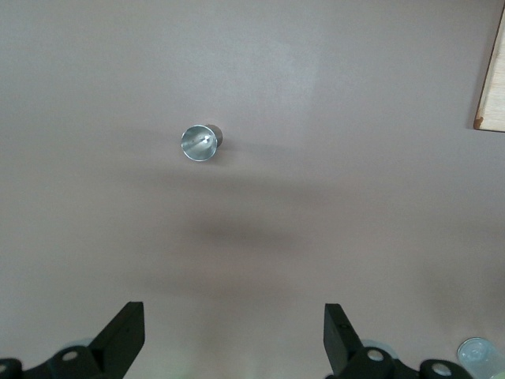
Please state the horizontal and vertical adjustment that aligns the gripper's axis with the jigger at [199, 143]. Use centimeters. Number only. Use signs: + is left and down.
[+6.5, -10.6]
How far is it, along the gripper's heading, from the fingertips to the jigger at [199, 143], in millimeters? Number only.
255
